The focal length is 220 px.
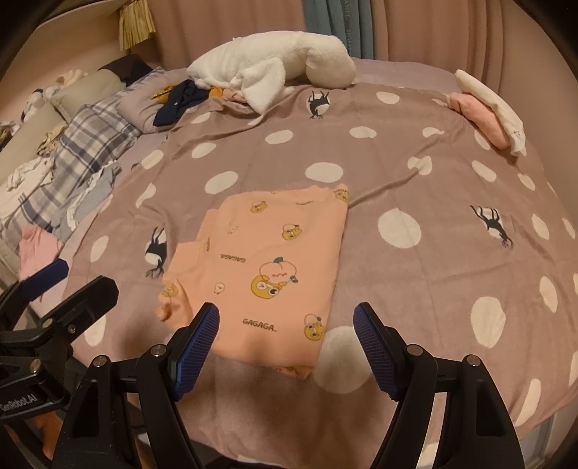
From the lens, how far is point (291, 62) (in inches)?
18.17

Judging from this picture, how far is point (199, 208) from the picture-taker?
1.169ft

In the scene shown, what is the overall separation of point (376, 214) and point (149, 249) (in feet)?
1.19

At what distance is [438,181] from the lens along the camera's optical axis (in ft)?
1.07

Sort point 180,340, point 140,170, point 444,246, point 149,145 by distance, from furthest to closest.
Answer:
point 149,145
point 140,170
point 444,246
point 180,340

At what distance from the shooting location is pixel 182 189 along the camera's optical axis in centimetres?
40.5

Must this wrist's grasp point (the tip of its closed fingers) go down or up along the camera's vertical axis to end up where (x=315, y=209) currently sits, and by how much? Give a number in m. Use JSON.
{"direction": "up", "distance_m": 0.085}

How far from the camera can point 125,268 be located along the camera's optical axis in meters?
0.30

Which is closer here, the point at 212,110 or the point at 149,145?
the point at 212,110

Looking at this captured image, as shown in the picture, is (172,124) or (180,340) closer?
(180,340)

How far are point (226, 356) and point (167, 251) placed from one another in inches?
7.63

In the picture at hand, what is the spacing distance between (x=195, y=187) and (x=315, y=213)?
10.29 inches

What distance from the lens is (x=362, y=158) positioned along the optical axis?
1.270ft

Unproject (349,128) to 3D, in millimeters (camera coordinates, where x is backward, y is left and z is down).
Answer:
(-469, -147, -287)

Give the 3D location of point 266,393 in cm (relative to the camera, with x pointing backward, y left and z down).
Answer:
(-18.3, 2.1, 14.1)

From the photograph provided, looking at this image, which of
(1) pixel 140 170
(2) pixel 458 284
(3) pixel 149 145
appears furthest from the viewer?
(3) pixel 149 145

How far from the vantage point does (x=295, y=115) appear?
0.54m

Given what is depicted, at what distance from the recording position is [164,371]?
0.06 metres

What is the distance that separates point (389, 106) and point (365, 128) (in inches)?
4.54

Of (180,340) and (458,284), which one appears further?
(458,284)

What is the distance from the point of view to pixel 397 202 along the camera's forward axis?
30.8 centimetres

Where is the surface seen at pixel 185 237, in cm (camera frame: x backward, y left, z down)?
(-31.7, 15.7, -1.6)

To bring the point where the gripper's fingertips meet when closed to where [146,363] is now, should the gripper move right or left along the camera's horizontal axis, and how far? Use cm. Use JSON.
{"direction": "left", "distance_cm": 5.4}

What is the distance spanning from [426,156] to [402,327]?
35.0 centimetres

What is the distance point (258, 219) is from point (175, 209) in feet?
0.61

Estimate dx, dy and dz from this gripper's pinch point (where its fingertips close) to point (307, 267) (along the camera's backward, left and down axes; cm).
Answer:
(-10.2, -2.0, -1.6)

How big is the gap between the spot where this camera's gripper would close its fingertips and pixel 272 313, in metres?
0.08
